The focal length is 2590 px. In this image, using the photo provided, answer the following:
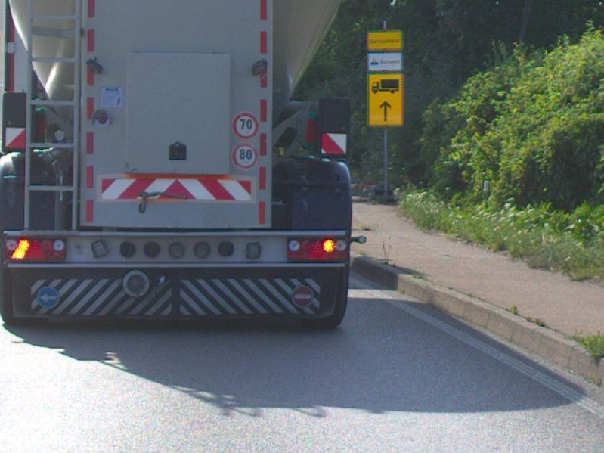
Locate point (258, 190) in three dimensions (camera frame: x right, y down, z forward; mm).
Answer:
(-303, -247, 18027)

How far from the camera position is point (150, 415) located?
13284 mm

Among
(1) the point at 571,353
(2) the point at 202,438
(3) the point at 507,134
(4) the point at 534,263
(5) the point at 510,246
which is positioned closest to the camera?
(2) the point at 202,438

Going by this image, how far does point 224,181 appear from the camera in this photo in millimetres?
17977

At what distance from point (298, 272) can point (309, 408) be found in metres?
4.35

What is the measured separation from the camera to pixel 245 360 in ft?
53.5

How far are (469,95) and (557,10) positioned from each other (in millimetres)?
2493

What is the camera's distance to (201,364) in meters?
16.0

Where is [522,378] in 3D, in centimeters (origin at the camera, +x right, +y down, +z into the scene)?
(132, 90, 1552)

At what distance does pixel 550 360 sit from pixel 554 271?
24.7 ft

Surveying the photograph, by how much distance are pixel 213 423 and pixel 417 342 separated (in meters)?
5.27

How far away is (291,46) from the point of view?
18.3 metres

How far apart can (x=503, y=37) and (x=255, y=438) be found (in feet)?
108

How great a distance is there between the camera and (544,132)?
1249 inches

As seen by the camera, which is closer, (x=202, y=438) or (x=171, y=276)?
(x=202, y=438)

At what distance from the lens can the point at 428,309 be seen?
2105 centimetres

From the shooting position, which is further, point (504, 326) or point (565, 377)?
point (504, 326)

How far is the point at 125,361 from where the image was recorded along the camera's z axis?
16.1 m

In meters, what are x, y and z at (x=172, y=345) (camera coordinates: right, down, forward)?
(-0.86, 0.79, 17.35)

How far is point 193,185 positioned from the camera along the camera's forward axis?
18.0 meters

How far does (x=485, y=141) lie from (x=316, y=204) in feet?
65.1

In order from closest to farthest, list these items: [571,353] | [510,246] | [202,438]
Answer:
[202,438], [571,353], [510,246]

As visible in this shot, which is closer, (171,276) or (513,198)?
(171,276)
